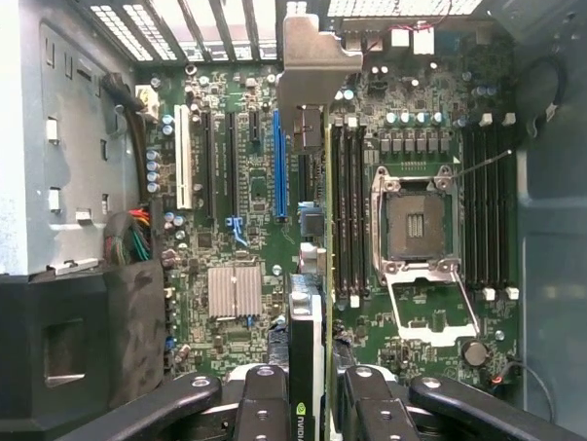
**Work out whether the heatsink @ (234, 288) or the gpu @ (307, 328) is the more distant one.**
The heatsink is farther.

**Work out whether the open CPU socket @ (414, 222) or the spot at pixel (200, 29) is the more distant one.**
The open CPU socket @ (414, 222) is farther.

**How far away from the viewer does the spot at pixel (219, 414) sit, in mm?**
93 millimeters.

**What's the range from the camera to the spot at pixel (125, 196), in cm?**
30.1 centimeters.

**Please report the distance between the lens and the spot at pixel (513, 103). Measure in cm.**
33.4 centimeters, roughly.

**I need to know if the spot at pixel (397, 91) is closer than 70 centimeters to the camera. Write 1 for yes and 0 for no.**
1

